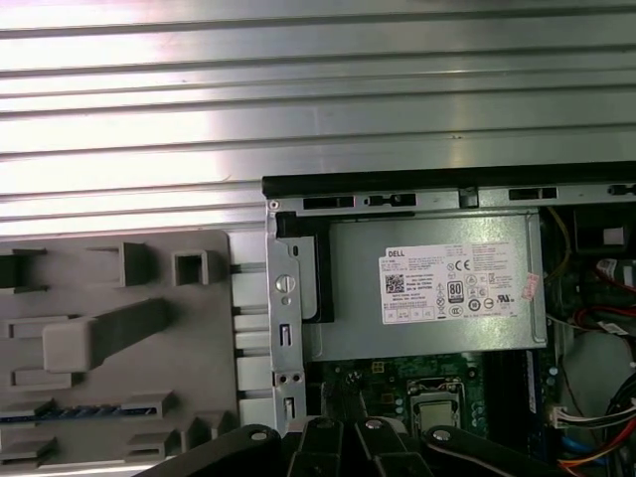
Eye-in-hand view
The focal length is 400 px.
<question>For the log: distance between the grey holder tray @ (198, 348) and the spot at (217, 96)?
A: 986 mm
B: 241 mm
C: 487 mm
D: 1996 mm</question>
<answer>B</answer>
<question>The grey holder tray @ (198, 348) is how far from the camera?
A: 366 mm
B: 760 mm</question>
<answer>A</answer>
<question>Find the depth of the spot at (190, 410).
A: 707 mm
B: 363 mm</question>
<answer>B</answer>
<question>From where the camera stands, is the spot at (294, 196) or the spot at (217, 96) closer?
A: the spot at (294, 196)
B: the spot at (217, 96)</question>
<answer>A</answer>
<question>Can you tell how far the spot at (397, 365) is from the camera?
A: 85 mm
B: 357 mm
C: 175 mm
D: 42 mm</question>
<answer>B</answer>
<question>If I'm looking through this camera, how far away is the spot at (584, 63)?
A: 387 mm
B: 737 mm</question>
<answer>A</answer>
